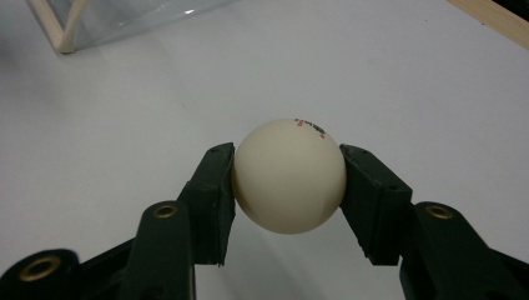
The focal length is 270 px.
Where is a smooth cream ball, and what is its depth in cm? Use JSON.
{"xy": [288, 175], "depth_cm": 7.3}
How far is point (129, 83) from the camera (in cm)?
19.9
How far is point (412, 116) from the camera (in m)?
0.20
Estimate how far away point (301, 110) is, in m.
0.20
